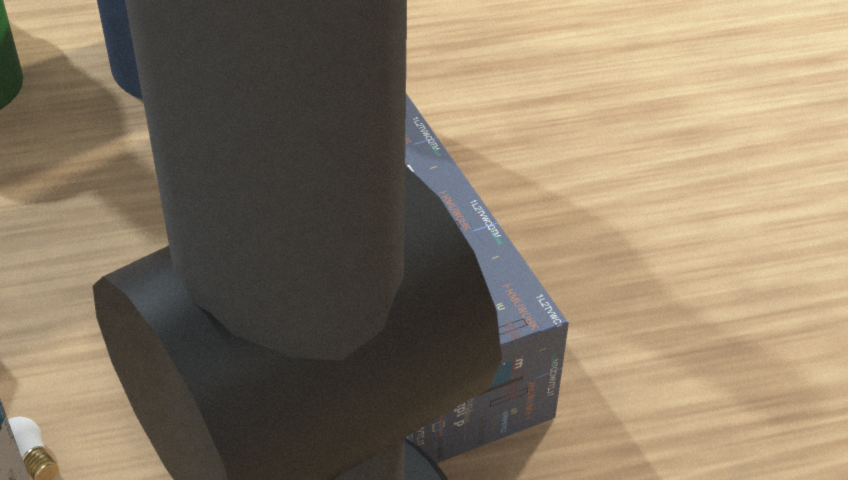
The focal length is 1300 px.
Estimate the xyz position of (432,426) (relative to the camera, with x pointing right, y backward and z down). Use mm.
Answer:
(4, -556, 80)

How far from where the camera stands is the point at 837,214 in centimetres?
69.1

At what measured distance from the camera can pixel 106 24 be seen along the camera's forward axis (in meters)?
0.727

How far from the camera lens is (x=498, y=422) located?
1.892 ft

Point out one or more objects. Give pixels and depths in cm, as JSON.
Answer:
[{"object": "bulb", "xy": [33, 449], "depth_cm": 56.3}]

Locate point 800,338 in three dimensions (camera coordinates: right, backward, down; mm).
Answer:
(183, -631, 48)

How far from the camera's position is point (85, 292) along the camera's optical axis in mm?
646

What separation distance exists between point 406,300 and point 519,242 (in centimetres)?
28.4

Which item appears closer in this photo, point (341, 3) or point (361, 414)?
point (341, 3)

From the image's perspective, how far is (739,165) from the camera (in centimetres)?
71.7

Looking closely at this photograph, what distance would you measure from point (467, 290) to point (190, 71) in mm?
133

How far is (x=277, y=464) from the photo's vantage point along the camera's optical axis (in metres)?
0.383

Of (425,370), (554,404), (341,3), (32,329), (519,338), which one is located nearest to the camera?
(341,3)

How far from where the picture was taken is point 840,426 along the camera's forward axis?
595mm

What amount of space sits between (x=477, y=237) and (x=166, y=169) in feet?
0.832

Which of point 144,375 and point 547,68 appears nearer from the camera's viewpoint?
point 144,375

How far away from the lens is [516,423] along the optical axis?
0.584 metres

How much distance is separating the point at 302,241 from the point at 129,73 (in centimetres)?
42.7
